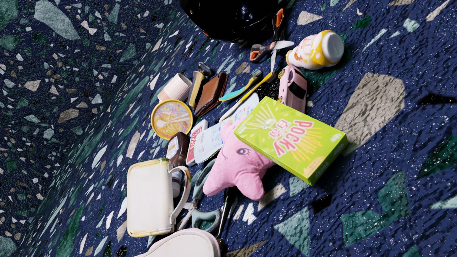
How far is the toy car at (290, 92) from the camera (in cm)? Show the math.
Opposite edges: (292, 65), (292, 108)
Real span ≈ 7.6 cm
Apparent span = 108 - 65 = 43 px
Focal length ≈ 330 px
Distance from the camera = focal length * real span / apparent span = 330 * 7.6 / 43 = 58.3 cm
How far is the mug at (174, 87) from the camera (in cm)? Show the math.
Opposite edges: (183, 74), (159, 102)
Real span ≈ 12.6 cm
Apparent span = sqrt((183 - 159)^2 + (102 - 74)^2) = 37 px
Distance from the camera = focal length * real span / apparent span = 330 * 12.6 / 37 = 112.4 cm
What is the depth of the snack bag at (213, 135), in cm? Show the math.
Opposite edges: (193, 154), (259, 100)
Real span ≈ 18.8 cm
Apparent span = sqrt((259 - 193)^2 + (154 - 100)^2) = 85 px
Distance from the camera = focal length * real span / apparent span = 330 * 18.8 / 85 = 73.0 cm
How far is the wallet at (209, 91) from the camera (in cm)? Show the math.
Opposite edges: (225, 72), (196, 116)
Real span ≈ 15.0 cm
Apparent span = sqrt((225 - 196)^2 + (116 - 72)^2) = 53 px
Distance from the camera = focal length * real span / apparent span = 330 * 15.0 / 53 = 93.4 cm
